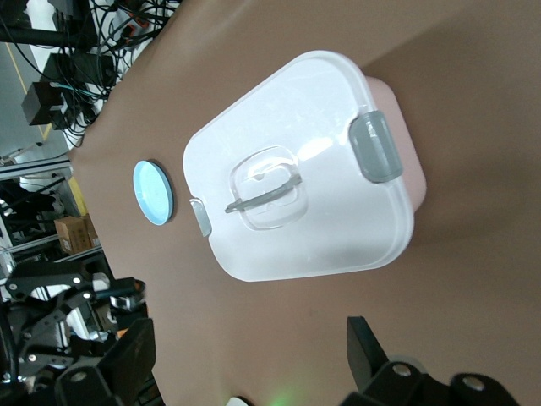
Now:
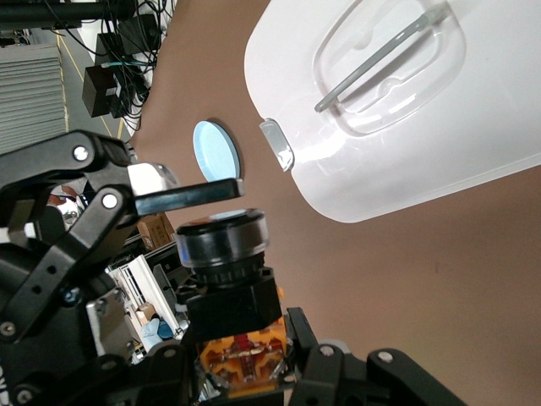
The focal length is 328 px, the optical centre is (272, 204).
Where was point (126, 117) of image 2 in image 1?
[67, 132]
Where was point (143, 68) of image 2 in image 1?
[93, 99]
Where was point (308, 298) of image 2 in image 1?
[219, 324]
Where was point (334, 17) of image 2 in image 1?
[244, 154]
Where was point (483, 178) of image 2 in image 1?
[316, 273]
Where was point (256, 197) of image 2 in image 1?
[184, 233]
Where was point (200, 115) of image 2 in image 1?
[143, 154]
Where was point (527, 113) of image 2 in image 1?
[333, 246]
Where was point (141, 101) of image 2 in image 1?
[86, 123]
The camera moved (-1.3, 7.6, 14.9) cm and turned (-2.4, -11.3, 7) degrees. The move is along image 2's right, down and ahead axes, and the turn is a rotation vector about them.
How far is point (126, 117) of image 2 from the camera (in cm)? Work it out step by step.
Same point in image 1: (67, 132)
Lens distortion: small
With the camera's turn undone = (67, 132) rotated by (2.4, 11.3, -7) degrees = (140, 145)
Shift in y = 145 - 117 = 28 px
Pixels from centre = 145 - 204 = -59 px
Depth = (focal length · move down - pixels from centre · move ahead) / shift = (328 · 7.6 - (-59) · 14.9) / 28 = (2492.8 - (-879.1)) / 28 = 3371.9 / 28 = 120.4 cm
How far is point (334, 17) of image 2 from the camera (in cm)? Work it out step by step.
Same point in image 1: (244, 154)
Lens distortion: small
With the camera's turn undone = (244, 154) rotated by (2.4, 11.3, -7) degrees = (302, 140)
Shift in y = 140 - 17 = 123 px
Pixels from centre = 140 - 204 = -64 px
Depth = (focal length · move down - pixels from centre · move ahead) / shift = (328 · 7.6 - (-64) · 14.9) / 123 = (2492.8 - (-953.6)) / 123 = 3446.4 / 123 = 28.0 cm
